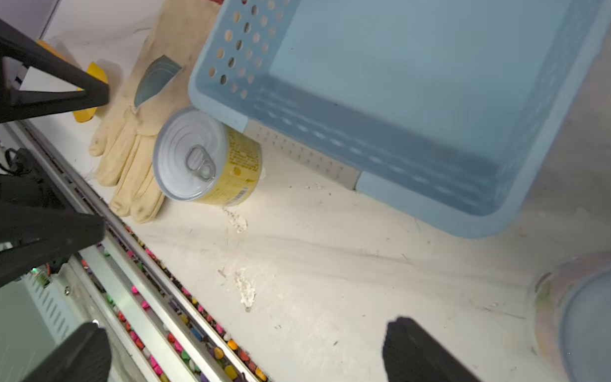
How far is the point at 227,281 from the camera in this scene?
0.303 m

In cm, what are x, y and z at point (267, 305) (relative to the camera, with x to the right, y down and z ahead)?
(-3.4, 8.7, 28.9)

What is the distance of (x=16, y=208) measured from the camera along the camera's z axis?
0.121 metres

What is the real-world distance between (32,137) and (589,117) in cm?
62.6

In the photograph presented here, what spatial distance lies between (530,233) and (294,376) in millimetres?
185

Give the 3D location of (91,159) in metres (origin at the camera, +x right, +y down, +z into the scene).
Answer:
(-0.274, -0.037, 0.386)

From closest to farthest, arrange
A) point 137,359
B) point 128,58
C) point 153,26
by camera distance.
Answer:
point 137,359, point 153,26, point 128,58

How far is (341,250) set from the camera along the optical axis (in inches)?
10.79

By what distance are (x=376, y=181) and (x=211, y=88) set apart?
14.5 cm

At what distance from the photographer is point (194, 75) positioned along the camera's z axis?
235 millimetres

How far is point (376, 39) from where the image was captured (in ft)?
0.916

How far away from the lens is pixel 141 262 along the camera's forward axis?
353 mm

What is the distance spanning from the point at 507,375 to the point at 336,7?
0.895 feet

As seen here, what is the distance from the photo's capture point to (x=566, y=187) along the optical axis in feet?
0.769

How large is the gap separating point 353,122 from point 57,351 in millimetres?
243

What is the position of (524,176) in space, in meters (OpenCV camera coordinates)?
(0.093, -0.008, 0.167)

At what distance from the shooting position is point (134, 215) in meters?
0.321

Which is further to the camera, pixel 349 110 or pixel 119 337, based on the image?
pixel 119 337

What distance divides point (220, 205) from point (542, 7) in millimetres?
278

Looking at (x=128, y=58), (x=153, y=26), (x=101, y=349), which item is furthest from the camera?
(x=128, y=58)

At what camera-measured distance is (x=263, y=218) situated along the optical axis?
0.298 meters

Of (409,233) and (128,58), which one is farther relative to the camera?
(128,58)

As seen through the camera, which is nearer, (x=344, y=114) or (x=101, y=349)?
(x=101, y=349)
